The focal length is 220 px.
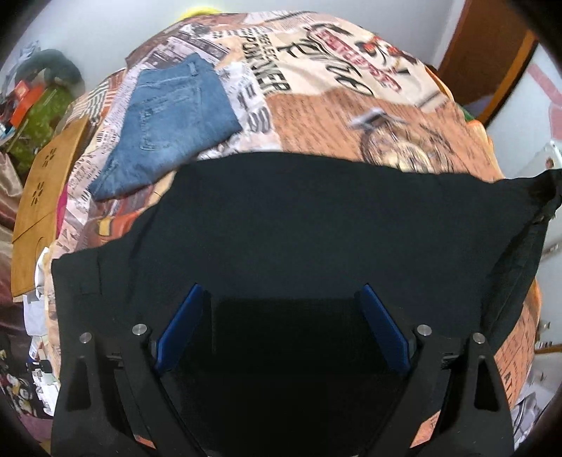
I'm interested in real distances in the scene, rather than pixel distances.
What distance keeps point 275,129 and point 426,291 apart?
222 millimetres

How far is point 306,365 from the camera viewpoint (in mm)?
114

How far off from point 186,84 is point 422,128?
418mm

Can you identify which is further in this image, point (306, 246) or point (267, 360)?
point (306, 246)

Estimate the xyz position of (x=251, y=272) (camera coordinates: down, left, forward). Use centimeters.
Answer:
(3.2, 2.1, 14.4)

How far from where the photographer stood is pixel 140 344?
0.184ft

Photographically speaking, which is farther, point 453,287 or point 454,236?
point 454,236

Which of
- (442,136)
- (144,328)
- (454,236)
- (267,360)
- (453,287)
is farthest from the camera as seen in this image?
(442,136)

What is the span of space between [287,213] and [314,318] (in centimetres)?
7.6

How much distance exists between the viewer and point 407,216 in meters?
0.164

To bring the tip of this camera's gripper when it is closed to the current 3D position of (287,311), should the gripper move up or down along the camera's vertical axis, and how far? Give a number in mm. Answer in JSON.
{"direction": "down", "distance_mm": 20}

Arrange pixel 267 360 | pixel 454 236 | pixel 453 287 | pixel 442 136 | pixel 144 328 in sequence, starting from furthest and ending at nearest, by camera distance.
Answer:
pixel 442 136 → pixel 454 236 → pixel 453 287 → pixel 267 360 → pixel 144 328

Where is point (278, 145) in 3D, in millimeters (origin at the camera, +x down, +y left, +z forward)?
(-83, 4, 211)

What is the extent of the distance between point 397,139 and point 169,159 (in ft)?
0.984

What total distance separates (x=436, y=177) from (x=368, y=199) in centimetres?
10.7

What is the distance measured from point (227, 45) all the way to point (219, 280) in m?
0.510

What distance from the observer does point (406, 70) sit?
0.996 ft

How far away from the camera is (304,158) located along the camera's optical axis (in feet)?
0.594

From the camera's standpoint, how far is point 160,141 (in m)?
0.265

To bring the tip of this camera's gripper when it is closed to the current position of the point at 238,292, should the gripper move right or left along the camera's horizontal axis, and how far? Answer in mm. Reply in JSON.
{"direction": "left", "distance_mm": 29}

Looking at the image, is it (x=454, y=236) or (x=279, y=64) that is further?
(x=279, y=64)

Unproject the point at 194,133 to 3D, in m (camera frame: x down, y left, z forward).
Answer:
(-0.122, 0.117, 0.250)

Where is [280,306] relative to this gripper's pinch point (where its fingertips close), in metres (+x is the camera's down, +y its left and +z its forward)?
(0.017, 0.001, 0.003)

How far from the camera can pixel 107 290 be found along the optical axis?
166 mm

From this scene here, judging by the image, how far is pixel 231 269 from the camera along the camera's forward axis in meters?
0.145

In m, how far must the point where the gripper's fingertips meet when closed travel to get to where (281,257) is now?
0.022

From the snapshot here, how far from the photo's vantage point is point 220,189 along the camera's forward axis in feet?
0.555
